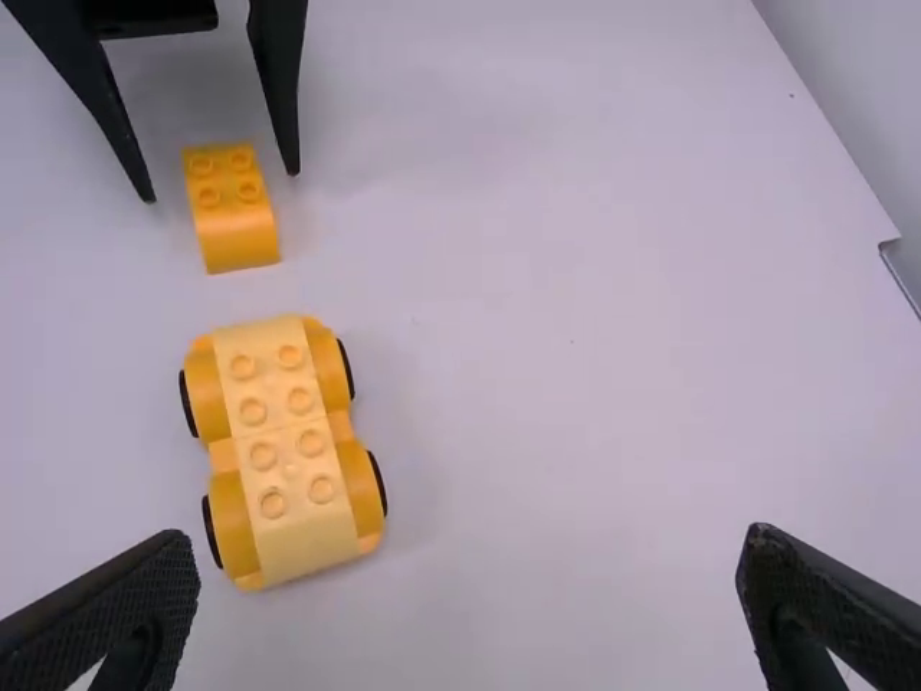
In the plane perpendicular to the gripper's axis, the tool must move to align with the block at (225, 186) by 4.0 inches to the left and 1.3 inches up.
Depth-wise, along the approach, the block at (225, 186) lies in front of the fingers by 6.8 inches.
